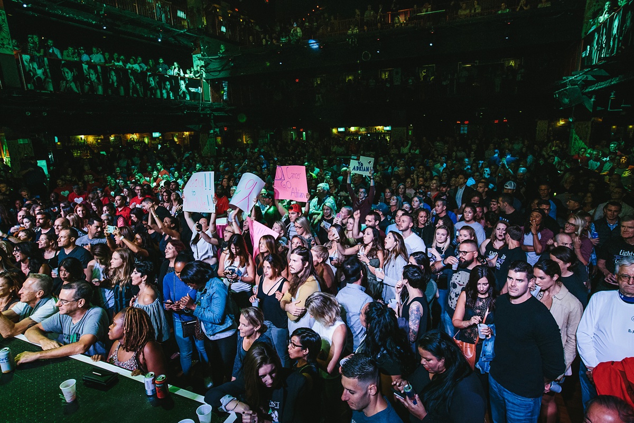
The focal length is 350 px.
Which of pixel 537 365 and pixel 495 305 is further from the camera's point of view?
pixel 495 305

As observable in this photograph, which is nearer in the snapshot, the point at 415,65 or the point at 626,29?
the point at 626,29

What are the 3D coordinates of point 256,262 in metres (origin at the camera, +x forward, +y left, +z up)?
(4.86, 0.83, -0.70)

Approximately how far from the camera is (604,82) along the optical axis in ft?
27.6

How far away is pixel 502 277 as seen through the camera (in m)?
4.11

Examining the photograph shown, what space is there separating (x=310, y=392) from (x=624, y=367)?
219 cm

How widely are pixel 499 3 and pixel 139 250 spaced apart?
62.2 feet

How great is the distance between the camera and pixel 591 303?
2900 mm

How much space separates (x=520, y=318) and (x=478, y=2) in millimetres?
18887

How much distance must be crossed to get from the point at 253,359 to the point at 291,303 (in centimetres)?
105

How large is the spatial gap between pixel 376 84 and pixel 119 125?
44.0 feet

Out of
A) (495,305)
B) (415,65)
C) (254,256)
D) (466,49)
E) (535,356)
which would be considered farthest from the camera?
(415,65)

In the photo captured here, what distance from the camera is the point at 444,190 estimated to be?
7953 millimetres

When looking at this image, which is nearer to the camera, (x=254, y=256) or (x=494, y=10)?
(x=254, y=256)

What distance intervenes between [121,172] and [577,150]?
62.1 ft

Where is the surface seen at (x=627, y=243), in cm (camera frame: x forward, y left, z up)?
(415, -365, -38)

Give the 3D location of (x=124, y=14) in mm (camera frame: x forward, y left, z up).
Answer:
(16953, 9255, 9484)

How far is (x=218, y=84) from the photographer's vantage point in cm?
2209

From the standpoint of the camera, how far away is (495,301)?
3230mm

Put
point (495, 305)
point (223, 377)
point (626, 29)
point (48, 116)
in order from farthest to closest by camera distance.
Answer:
1. point (48, 116)
2. point (626, 29)
3. point (223, 377)
4. point (495, 305)

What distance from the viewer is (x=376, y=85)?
65.3 ft

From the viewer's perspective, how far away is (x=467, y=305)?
333 centimetres

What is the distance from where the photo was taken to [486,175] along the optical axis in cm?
1052
